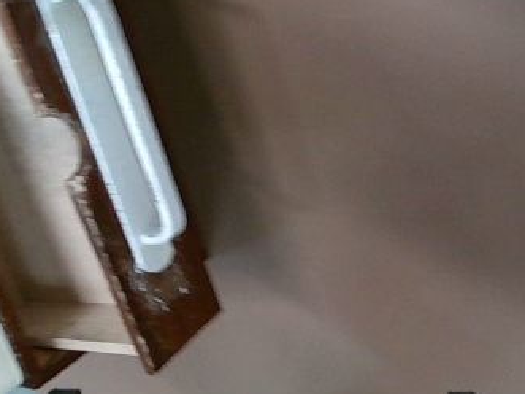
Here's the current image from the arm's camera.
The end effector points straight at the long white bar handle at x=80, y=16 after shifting 122 millimeters left and 110 millimeters up.
